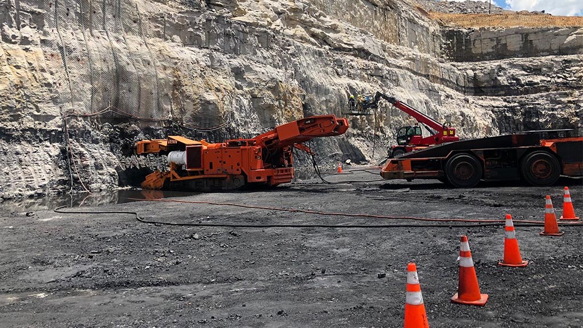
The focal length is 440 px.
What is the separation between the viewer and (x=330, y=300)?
4168 millimetres

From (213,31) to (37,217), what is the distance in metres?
16.0

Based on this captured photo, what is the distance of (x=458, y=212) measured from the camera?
8.68 metres

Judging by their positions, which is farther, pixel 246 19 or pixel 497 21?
pixel 497 21

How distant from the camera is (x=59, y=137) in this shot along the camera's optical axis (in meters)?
15.8

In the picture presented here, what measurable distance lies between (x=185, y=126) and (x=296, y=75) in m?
9.62

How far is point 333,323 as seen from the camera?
143 inches

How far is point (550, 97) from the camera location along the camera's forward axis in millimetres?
41312

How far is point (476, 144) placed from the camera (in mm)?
13336

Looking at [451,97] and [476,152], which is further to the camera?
[451,97]

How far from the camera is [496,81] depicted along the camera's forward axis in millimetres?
43438

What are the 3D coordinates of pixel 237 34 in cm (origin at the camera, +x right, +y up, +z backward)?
(-297, 713, -2445)

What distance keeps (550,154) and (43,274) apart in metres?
12.9

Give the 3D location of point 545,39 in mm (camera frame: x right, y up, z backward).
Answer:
(25471, 12464, -44531)

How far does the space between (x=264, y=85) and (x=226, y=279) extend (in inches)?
791

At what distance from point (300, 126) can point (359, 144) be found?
15131 millimetres

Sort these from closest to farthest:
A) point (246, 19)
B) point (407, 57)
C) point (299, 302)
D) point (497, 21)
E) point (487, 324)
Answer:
1. point (487, 324)
2. point (299, 302)
3. point (246, 19)
4. point (407, 57)
5. point (497, 21)

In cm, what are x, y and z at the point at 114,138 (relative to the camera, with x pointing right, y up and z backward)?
(-694, 99, -1747)

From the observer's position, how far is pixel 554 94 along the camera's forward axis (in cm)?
4131

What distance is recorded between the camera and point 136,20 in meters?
20.8

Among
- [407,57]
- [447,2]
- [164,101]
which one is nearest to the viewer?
[164,101]

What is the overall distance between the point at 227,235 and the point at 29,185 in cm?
1016
